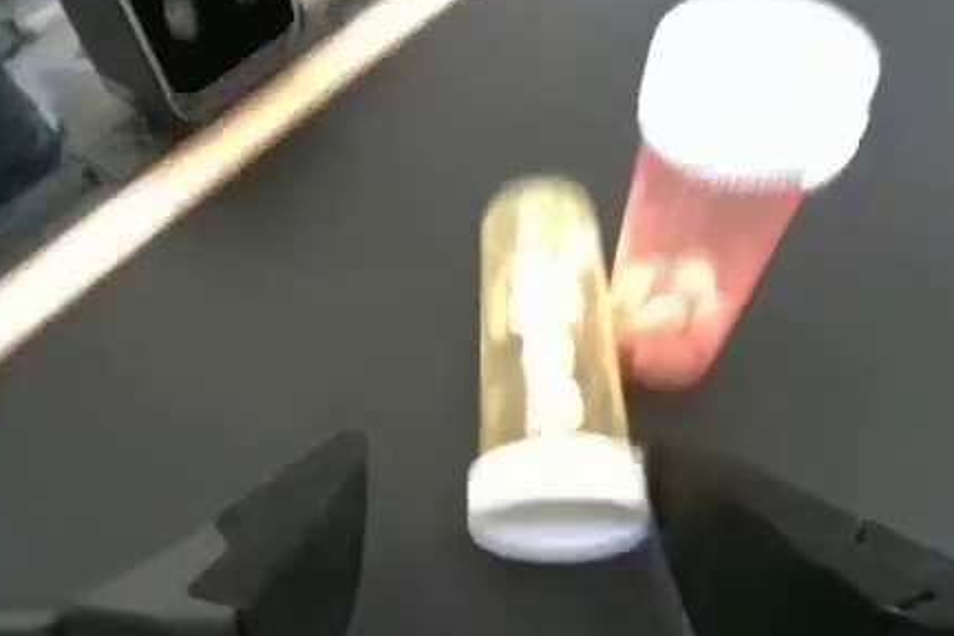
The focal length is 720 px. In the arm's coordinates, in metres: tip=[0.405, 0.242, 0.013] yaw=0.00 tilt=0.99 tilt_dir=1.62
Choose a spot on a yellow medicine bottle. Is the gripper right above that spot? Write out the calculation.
Yellow medicine bottle: pixel (550, 365)
Going straight down, the gripper lands at: (506, 456)
Offset right in the picture ≈ 0.007 m
Offset up in the picture ≈ 0.013 m
Picture right, in the arm's axes = (cos(yaw), sin(yaw)) = (cos(0.00), sin(0.00)) = (1.000, 0.000)
Picture up, in the arm's axes = (-sin(yaw), cos(yaw)) = (0.000, 1.000)
Move = offset right × picture right + offset up × picture up = 0.007 × (1.000, 0.000) + 0.013 × (0.000, 1.000) = (0.007, 0.013) m
New position = tip + move = (0.405, 0.242) + (0.007, 0.013) = (0.412, 0.255) m
Length of the move = √(0.007² + 0.013²) = 0.015 m
Lined up (within 0.02 m)? 0.015 < 0.02, so yes
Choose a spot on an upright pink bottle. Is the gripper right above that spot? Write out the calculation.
Upright pink bottle: pixel (727, 177)
Going straight down, the gripper lands at: (506, 456)
Offset right in the picture ≈ 0.029 m
Offset up in the picture ≈ 0.022 m
Picture right, in the arm's axes = (cos(yaw), sin(yaw)) = (cos(0.00), sin(0.00)) = (1.000, 0.000)
Picture up, in the arm's axes = (-sin(yaw), cos(yaw)) = (0.000, 1.000)
Move = offset right × picture right + offset up × picture up = 0.029 × (1.000, 0.000) + 0.022 × (0.000, 1.000) = (0.029, 0.022) m
New position = tip + move = (0.405, 0.242) + (0.029, 0.022) = (0.434, 0.264) m
Length of the move = √(0.029² + 0.022²) = 0.036 m
Lined up (within 0.02 m)? 0.036 ≥ 0.02, so no
